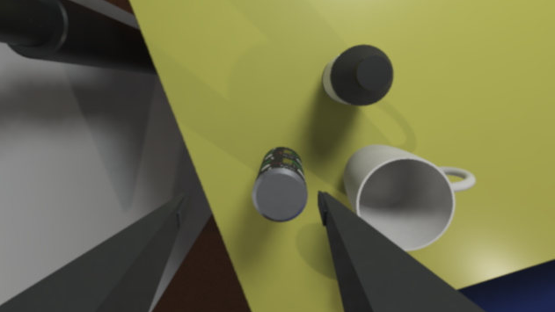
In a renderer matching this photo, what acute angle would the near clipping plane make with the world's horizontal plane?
11°.

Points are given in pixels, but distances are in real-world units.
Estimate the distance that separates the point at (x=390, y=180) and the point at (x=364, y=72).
20.3 cm.

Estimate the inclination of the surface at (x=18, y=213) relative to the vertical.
0°.

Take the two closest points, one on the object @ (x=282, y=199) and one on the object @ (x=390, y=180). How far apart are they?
5.0 cm.

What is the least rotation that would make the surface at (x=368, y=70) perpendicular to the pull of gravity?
0°.

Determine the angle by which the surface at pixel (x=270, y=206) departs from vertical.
90°.

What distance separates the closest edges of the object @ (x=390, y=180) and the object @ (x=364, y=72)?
5.6 cm.

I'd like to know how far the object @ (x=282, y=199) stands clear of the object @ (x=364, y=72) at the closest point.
8.3 cm.

